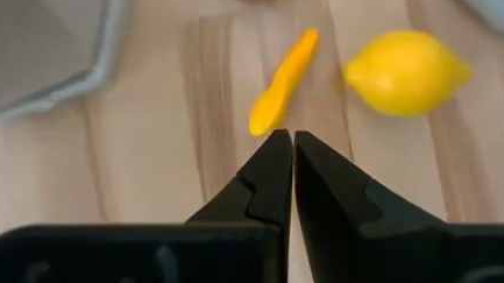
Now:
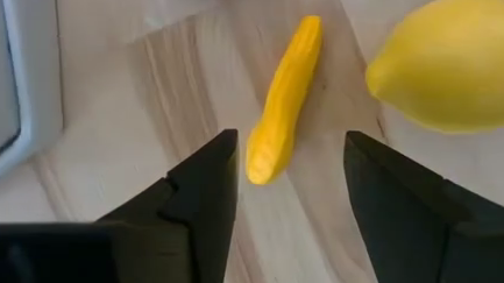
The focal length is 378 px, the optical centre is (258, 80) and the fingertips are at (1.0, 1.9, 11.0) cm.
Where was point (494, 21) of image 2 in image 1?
[426, 50]
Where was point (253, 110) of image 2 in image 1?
[259, 85]
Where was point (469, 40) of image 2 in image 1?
[410, 56]
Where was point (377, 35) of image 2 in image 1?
[352, 49]
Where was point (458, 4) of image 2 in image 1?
[407, 36]
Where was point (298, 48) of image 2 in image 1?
[302, 47]
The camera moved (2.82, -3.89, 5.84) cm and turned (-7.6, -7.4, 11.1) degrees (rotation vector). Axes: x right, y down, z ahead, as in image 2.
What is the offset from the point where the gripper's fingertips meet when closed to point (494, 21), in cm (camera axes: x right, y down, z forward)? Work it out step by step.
Match in image 1: (426, 50)
Lens distortion: small
Corrected for the turn = (426, 50) rotated by (7.6, 7.4, -11.1) degrees = (478, -45)
Parallax in y = -45 - 21 = -66 px
Pixels from centre = -45 - 80 = -125 px
Depth = (focal length * move down - pixels from centre * move ahead) / parallax = (378 * (-3.89) - (-125) * 5.84) / (-66) = (-1470.42 - (-730)) / (-66) = -740.42 / (-66) = 11.2 cm
Right of the camera = (x - centre x) * depth / focal length = (494 - 258) * 11.2 / 378 = 7.0 cm
Down from the camera = (y - centre y) * depth / focal length = (21 - 80) * 11.2 / 378 = -1.7 cm
From the fingertips = (right, down, depth) - fingertips = (7.0, -1.7, 11.2) - (1.0, 1.9, 11.0) = (6.0, -3.6, 0.2) cm
Between the fingers? no
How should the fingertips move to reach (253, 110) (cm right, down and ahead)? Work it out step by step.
Match in image 1: (259, 85)
Lens distortion: small
Corrected for the turn = (259, 85) rotated by (7.6, 7.4, -11.1) degrees = (304, 30)
Parallax in y = 30 - 110 = -80 px
Pixels from centre = 30 - 80 = -50 px
Depth = (focal length * move down - pixels from centre * move ahead) / parallax = (378 * (-3.89) - (-50) * 5.84) / (-80) = (-1470.42 - (-292)) / (-80) = -1178.42 / (-80) = 14.7 cm
Right of the camera = (x - centre x) * depth / focal length = (253 - 258) * 14.7 / 378 = -0.2 cm
Down from the camera = (y - centre y) * depth / focal length = (110 - 80) * 14.7 / 378 = 1.2 cm
From the fingertips = (right, down, depth) - fingertips = (-0.2, 1.2, 14.7) - (1.0, 1.9, 11.0) = (-1.2, -0.7, 3.7) cm
Between the fingers? no
